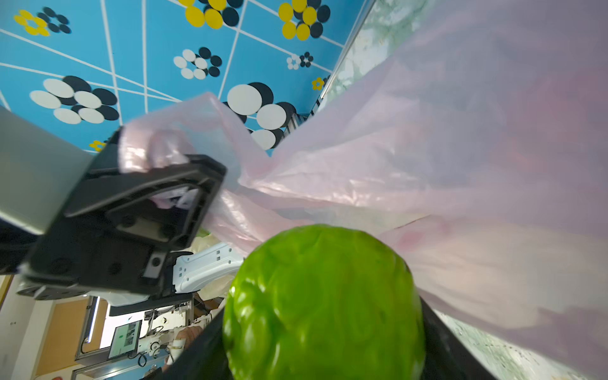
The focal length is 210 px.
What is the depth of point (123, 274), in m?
0.13
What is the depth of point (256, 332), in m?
0.06
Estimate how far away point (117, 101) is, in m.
0.43
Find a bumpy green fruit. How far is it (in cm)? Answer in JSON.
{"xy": [324, 312], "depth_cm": 6.0}
